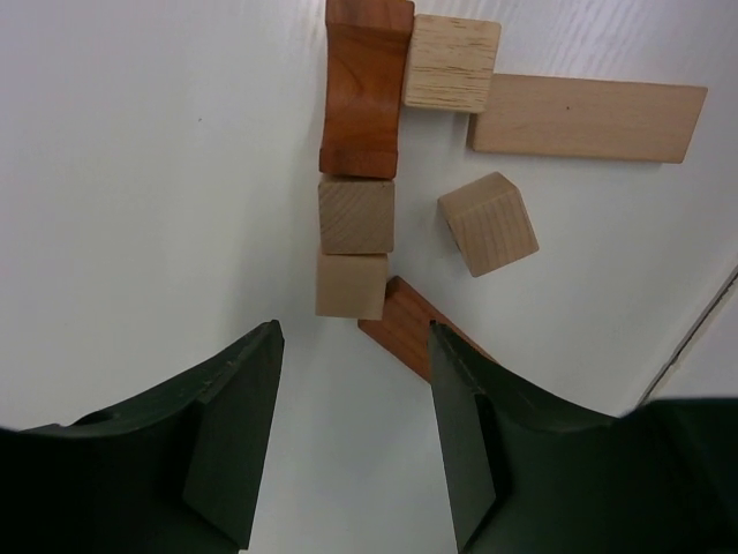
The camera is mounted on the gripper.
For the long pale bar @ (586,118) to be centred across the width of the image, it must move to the left.
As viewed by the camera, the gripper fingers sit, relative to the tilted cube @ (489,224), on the left.
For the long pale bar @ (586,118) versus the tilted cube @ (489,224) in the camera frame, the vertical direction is up.
